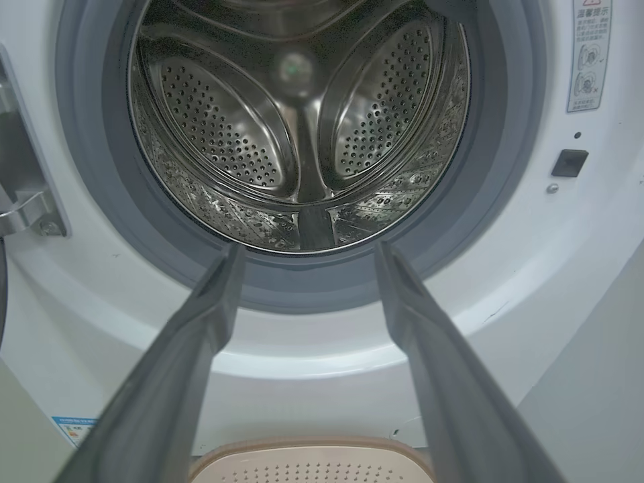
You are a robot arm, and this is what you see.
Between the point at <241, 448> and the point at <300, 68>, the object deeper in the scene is the point at <300, 68>.
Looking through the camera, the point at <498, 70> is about 231 millimetres away.
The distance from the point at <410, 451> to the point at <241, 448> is 200 millimetres.
